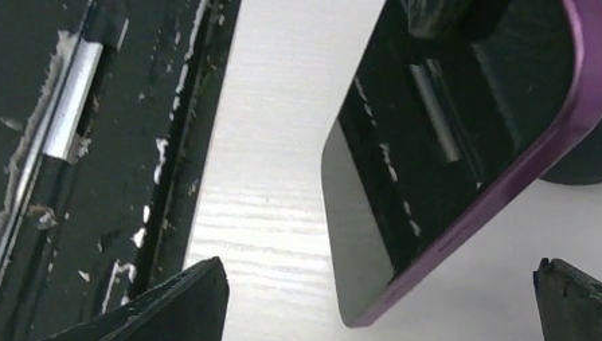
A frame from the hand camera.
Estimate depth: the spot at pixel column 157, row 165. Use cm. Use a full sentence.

Looking through the camera, the spot at pixel column 157, row 165 is about 30.2 centimetres away.

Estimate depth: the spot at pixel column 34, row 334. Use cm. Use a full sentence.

Looking through the camera, the spot at pixel column 34, row 334 is about 26.9 centimetres away.

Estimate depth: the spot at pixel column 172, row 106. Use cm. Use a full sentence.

Looking through the camera, the spot at pixel column 172, row 106 is about 31.6 centimetres away.

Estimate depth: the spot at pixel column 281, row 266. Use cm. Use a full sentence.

Looking through the camera, the spot at pixel column 281, row 266 is about 27.5 centimetres away.

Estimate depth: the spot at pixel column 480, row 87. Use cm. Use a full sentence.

Looking through the camera, the spot at pixel column 480, row 87 is about 10.6 centimetres away.

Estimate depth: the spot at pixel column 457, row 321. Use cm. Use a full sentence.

Looking through the camera, the spot at pixel column 457, row 321 is about 25.5 centimetres away.

